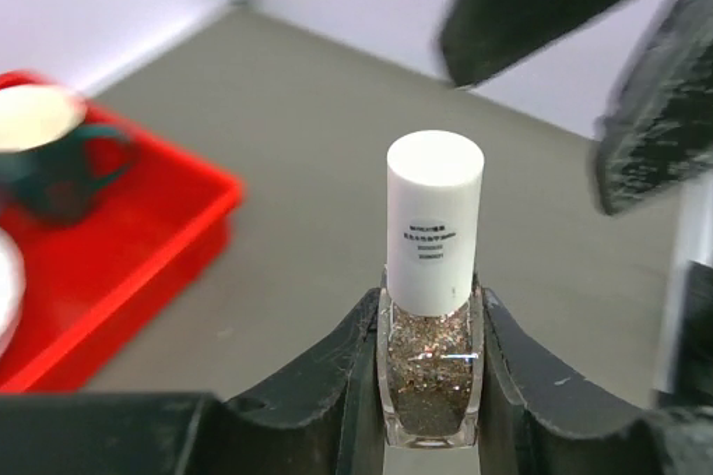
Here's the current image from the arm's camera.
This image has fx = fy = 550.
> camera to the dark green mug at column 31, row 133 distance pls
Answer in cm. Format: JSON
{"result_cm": 44}
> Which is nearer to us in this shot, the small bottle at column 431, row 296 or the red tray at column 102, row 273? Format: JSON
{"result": "small bottle"}
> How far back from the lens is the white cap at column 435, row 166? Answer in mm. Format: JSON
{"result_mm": 83}
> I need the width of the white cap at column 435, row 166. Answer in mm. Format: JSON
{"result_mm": 15}
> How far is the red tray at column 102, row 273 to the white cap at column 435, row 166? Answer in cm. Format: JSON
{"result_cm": 51}
